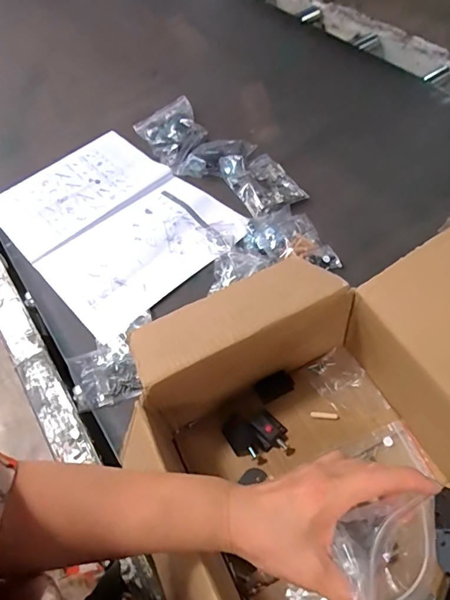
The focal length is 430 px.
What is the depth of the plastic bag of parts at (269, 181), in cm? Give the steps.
Opposite edges: (220, 160), (308, 198)
True size: about 16.1 cm
Size in pixels = sqrt((308 - 220)^2 + (198 - 160)^2) = 96 px
Distance from the camera = focal length * true size / size in pixels = 430 * 16.1 / 96 = 72.1 cm
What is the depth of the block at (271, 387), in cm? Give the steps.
Opposite edges: (257, 395), (291, 377)
True size: about 4.6 cm
Size in pixels = sqrt((291 - 257)^2 + (395 - 377)^2) = 38 px
Distance from the camera = focal length * true size / size in pixels = 430 * 4.6 / 38 = 52.1 cm
